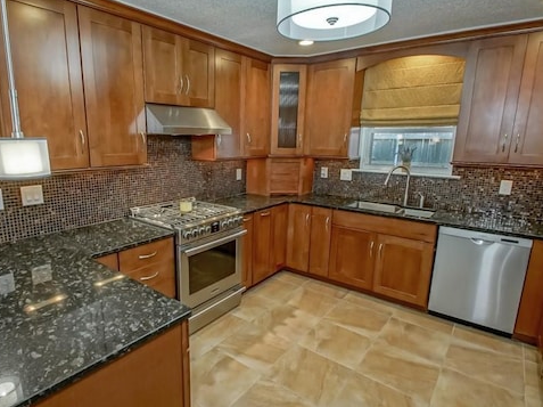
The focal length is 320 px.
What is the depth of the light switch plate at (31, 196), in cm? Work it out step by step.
Opposite edges: (20, 195), (43, 195)
Real size ≈ 14.8 cm
Size in pixels = 43 - 20 = 23 px
Depth = focal length × real size / size in pixels = 320 × 14.8 / 23 = 205.9 cm
